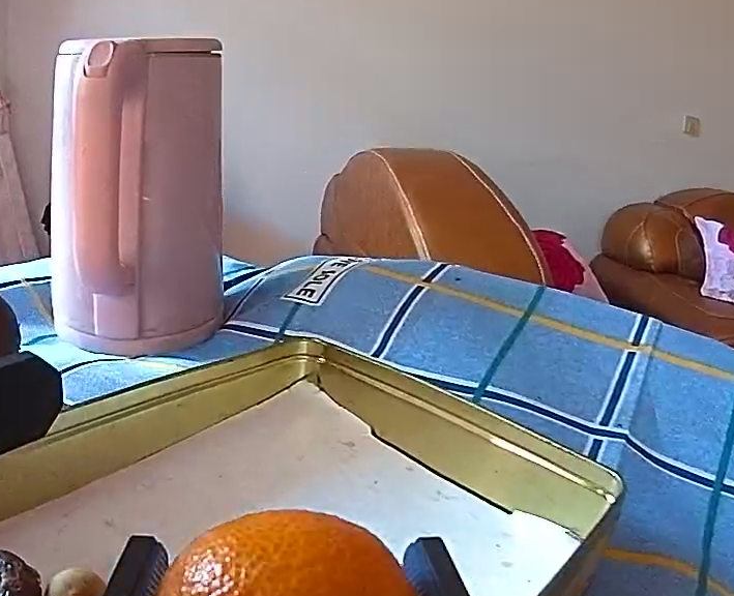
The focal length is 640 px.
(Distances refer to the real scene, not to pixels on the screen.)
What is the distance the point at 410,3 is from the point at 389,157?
3.803ft

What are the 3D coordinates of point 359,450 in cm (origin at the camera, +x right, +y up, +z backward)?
(-0.3, -7.9, -32.3)

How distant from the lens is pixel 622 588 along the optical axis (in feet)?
0.798

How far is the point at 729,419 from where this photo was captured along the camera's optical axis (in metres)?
0.331

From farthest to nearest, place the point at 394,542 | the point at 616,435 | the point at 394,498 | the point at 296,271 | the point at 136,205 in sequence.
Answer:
1. the point at 296,271
2. the point at 136,205
3. the point at 616,435
4. the point at 394,498
5. the point at 394,542

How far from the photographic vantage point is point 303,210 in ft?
8.366

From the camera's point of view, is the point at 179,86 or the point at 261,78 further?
the point at 261,78

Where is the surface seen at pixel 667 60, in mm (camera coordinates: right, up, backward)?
(1352, 1086, -2480)

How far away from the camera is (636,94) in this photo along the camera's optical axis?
2.519 meters

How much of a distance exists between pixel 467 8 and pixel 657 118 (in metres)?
0.960

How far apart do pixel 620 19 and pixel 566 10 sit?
25.8cm

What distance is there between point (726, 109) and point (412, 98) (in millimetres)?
1513

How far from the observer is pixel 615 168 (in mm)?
2609

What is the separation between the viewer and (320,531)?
9.4 cm

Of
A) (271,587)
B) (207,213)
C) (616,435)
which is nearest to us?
(271,587)

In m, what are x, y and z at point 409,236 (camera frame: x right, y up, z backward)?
(0.089, 0.128, -1.321)

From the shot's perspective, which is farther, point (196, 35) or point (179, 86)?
point (196, 35)

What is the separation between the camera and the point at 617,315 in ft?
1.365

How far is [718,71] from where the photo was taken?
8.223 ft

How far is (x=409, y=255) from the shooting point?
133.3cm

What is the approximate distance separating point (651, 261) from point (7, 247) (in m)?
2.474

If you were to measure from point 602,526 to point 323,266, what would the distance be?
12.99 inches

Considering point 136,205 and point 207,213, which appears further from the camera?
point 207,213
